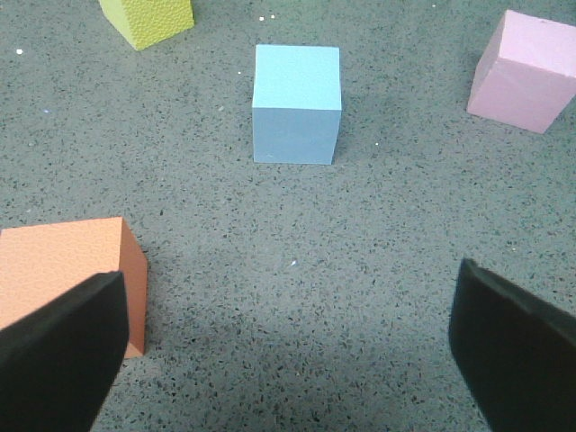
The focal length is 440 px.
- Which one is closer up, pixel 5,319 or pixel 468,413?
- It's pixel 5,319.
- If I'm looking through this camera, how far away is pixel 139,67?
- 382 millimetres, roughly.
- From the camera's point of view, how much farther is pixel 220,81 than pixel 337,242?
- Estimated 76 millimetres.
- Estimate depth: pixel 280,324.
- I'd estimate 270 millimetres.
- Give the depth of pixel 398,367 relative to the camera.
- Roughly 260 millimetres.
